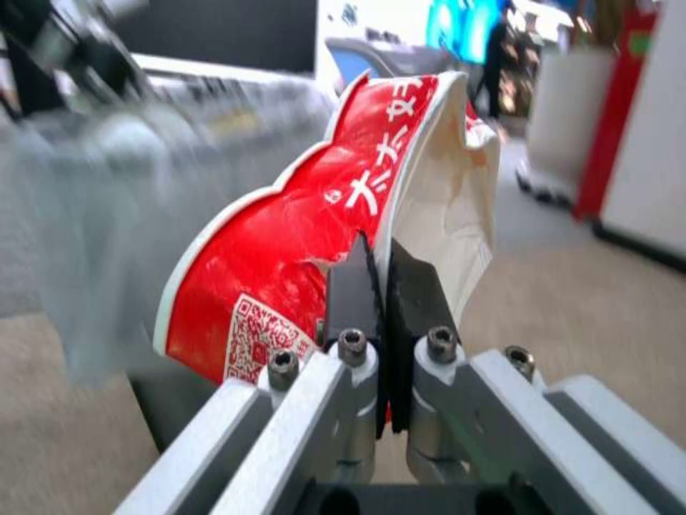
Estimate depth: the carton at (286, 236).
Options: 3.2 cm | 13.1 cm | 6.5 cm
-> 13.1 cm
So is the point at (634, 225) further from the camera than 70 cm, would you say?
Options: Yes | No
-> Yes
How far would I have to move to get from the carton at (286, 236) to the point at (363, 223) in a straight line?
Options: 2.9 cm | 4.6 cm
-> 2.9 cm
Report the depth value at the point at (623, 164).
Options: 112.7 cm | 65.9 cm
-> 112.7 cm
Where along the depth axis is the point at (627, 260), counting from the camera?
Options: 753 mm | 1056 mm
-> 1056 mm
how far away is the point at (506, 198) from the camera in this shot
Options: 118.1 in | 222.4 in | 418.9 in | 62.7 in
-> 62.7 in
